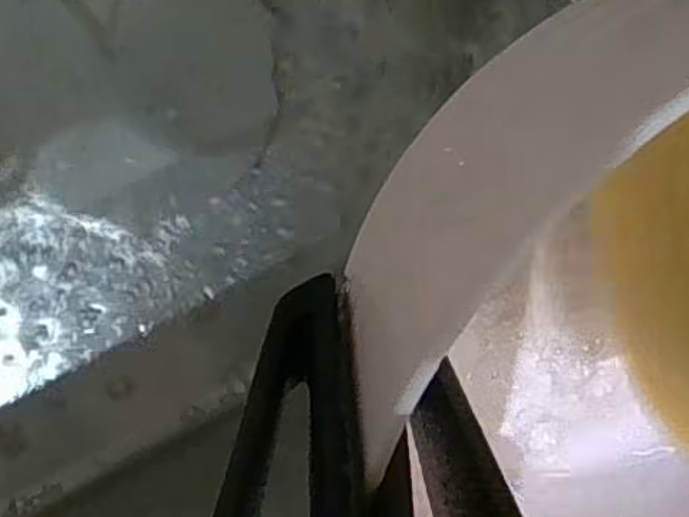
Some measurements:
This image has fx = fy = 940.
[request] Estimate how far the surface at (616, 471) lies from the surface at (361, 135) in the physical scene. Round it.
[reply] It comes to 0.34 metres.
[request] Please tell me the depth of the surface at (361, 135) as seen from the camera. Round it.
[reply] Around 0.50 metres.
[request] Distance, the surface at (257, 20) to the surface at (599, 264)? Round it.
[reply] Best guess: 0.34 metres.
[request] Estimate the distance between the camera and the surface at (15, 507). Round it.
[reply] Close to 0.43 metres.
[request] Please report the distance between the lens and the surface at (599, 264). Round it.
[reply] 0.19 metres, roughly.
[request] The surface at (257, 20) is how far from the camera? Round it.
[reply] Somewhere near 0.49 metres.
